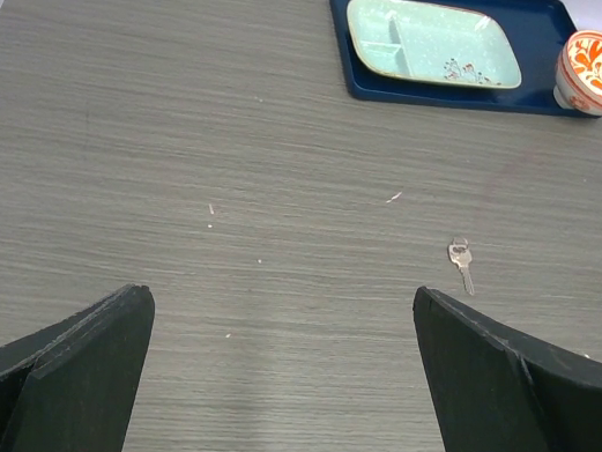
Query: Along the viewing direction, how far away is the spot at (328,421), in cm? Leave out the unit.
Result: 35.5
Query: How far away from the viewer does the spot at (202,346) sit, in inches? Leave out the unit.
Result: 14.2
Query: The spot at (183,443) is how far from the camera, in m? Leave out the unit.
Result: 0.326
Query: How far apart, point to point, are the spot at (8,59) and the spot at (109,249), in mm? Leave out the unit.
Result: 233
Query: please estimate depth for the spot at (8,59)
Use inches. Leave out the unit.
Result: 17.5
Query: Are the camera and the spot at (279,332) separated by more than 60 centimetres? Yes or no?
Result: No
